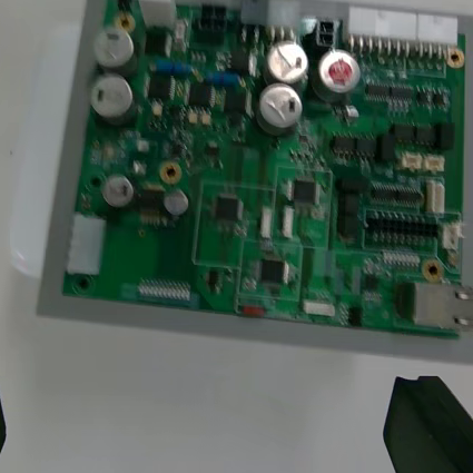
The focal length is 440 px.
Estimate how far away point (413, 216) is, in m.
0.193
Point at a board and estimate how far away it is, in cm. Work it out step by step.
Location: (367, 204)
Edges: (264, 316), (294, 25)
Size in the image = √((294 - 264)² + (316 - 25)²) = 293 px
True size ≈ 13.1 cm
Distance from the camera = focal length × true size / size in the image = 440 × 13.1 / 293 = 19.7 cm
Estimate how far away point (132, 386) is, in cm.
31.9
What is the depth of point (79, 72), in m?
0.203
